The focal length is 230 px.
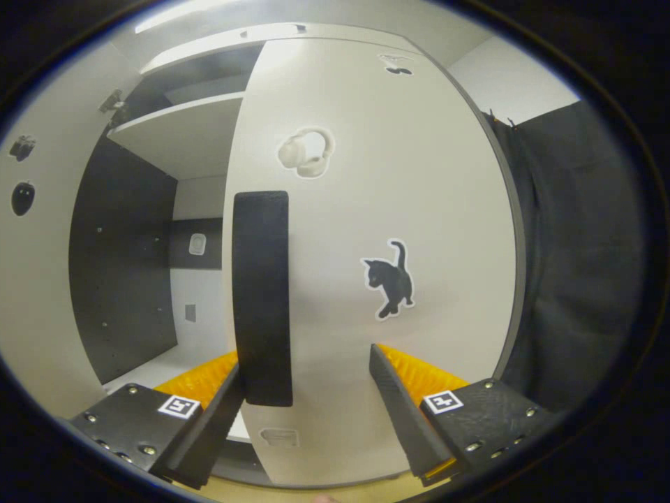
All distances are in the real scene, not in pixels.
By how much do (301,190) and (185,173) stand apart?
0.388m

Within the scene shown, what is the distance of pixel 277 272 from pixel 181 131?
1.001ft

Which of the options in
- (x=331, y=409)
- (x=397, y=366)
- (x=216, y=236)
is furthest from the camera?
(x=216, y=236)

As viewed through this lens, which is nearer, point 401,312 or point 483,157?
point 401,312

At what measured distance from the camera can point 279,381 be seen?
10.2 cm

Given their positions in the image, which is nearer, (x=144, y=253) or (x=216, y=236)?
(x=144, y=253)

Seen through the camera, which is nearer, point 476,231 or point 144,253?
point 476,231

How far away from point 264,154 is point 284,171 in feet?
0.074

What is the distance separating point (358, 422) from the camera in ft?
0.440

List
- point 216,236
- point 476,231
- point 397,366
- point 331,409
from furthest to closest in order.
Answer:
point 216,236 → point 476,231 → point 331,409 → point 397,366

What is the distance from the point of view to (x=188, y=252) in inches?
15.30

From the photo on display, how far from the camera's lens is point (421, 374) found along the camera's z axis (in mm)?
97

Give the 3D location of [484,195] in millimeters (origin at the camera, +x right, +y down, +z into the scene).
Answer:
(139, -58, 165)

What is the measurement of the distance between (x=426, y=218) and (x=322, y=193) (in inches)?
3.08

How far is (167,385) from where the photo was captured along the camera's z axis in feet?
0.218

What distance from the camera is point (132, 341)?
8.06 inches

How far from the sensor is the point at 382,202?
0.492 ft

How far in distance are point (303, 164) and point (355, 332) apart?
136 millimetres

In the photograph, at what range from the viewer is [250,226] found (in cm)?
10.5

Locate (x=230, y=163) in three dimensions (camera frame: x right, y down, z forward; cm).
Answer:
(-7.3, -7.4, 13.7)

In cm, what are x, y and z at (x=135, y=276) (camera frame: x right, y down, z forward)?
(-31.2, 4.4, 24.5)

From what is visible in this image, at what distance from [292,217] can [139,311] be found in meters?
0.329

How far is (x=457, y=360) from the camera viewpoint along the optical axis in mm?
151
